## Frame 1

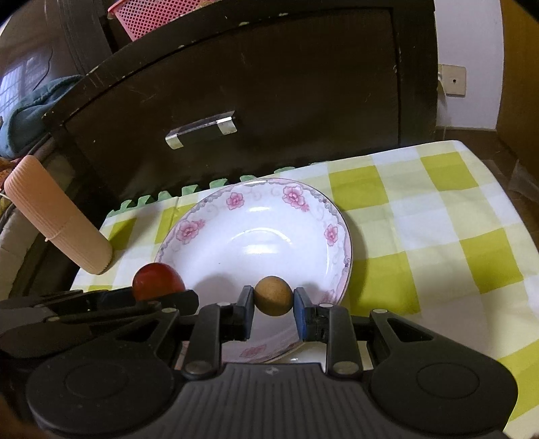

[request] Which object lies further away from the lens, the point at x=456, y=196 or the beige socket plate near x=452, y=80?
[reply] The beige socket plate near x=452, y=80
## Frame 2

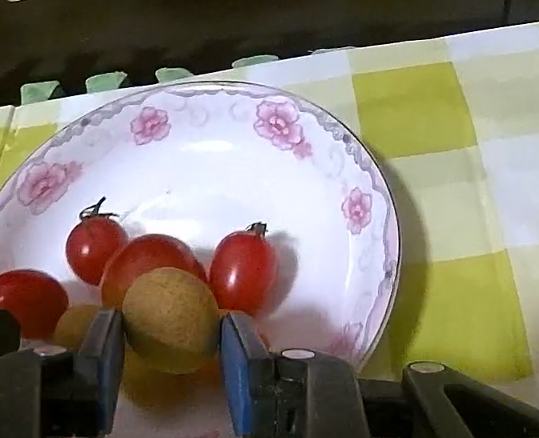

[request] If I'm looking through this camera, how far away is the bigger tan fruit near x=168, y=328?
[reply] 13.3 cm
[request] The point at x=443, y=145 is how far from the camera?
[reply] 27.2 cm
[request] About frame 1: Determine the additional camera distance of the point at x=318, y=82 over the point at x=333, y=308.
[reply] 11.9 cm
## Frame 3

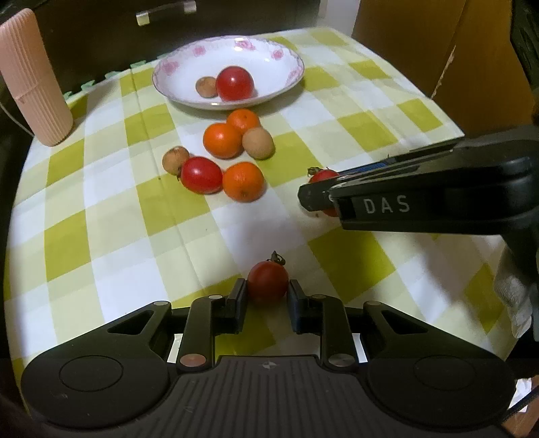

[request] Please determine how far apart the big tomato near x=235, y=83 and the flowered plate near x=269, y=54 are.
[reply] 12.1 cm
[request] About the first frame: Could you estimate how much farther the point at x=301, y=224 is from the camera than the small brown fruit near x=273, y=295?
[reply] 9.7 cm
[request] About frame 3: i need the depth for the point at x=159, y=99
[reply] 25.9 cm
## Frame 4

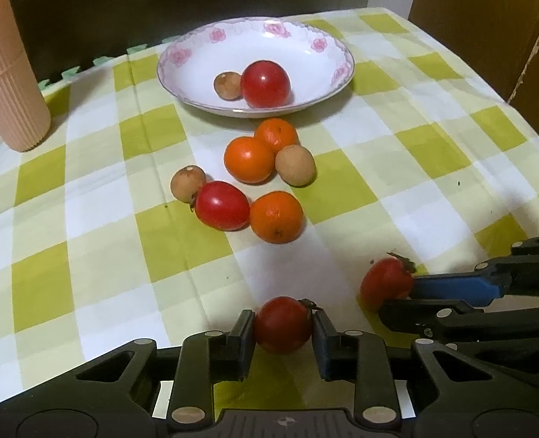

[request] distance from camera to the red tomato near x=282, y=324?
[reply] 13.2 cm
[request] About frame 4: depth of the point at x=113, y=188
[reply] 22.6 cm
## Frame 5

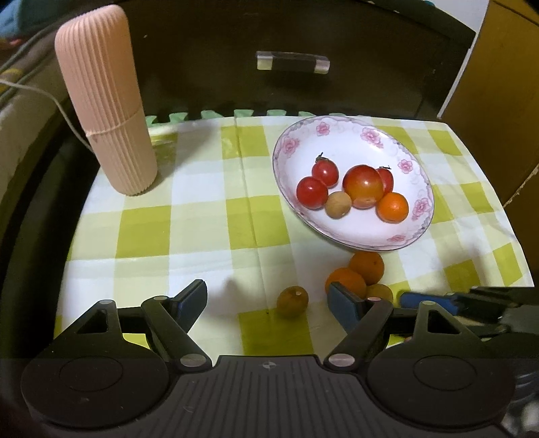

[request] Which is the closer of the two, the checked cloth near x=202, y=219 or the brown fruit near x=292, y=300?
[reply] The brown fruit
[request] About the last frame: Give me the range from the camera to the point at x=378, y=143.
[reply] 28.3 cm
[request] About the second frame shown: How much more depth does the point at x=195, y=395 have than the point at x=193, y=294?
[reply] 7.3 cm
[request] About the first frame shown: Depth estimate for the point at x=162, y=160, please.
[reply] 31.1 cm
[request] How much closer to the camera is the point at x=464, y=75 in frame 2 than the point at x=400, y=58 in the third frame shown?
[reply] 33.1 cm
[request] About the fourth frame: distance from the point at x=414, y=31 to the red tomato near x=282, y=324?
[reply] 44.3 cm
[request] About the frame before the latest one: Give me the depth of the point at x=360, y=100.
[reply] 28.9 cm
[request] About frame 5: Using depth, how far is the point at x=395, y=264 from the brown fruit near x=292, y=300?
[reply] 11.8 cm
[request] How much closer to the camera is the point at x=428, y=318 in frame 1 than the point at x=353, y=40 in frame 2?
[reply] 16.5 cm
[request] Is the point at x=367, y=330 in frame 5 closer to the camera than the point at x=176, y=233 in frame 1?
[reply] Yes
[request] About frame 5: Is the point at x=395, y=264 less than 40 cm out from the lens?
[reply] Yes
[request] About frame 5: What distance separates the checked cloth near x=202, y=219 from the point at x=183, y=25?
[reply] 22.8 cm
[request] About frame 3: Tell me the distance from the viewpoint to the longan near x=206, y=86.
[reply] 23.3 cm
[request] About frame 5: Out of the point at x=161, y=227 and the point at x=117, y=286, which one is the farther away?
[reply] The point at x=161, y=227
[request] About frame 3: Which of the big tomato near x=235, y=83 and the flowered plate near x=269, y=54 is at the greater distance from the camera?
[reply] The flowered plate
